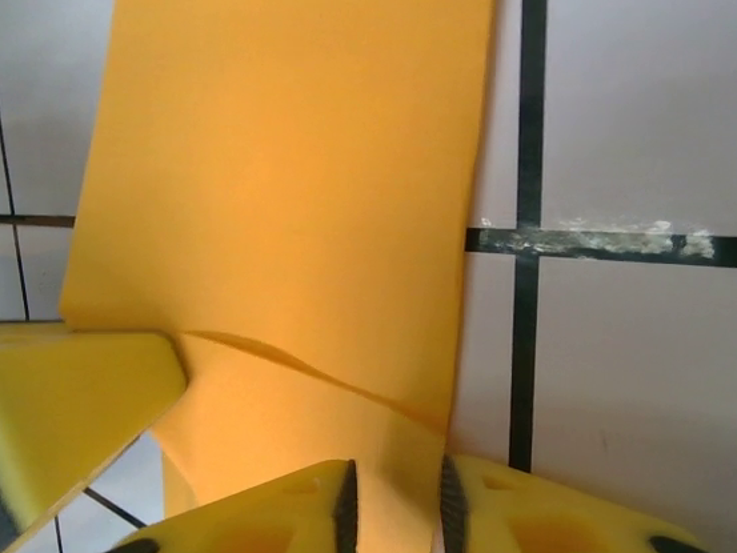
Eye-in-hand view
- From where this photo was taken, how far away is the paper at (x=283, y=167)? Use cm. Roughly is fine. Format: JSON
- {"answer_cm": 11}
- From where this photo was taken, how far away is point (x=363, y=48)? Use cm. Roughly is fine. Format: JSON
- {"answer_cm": 9}
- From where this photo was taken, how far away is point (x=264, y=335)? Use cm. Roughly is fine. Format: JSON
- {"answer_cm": 12}
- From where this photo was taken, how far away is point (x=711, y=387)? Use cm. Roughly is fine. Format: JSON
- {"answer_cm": 7}
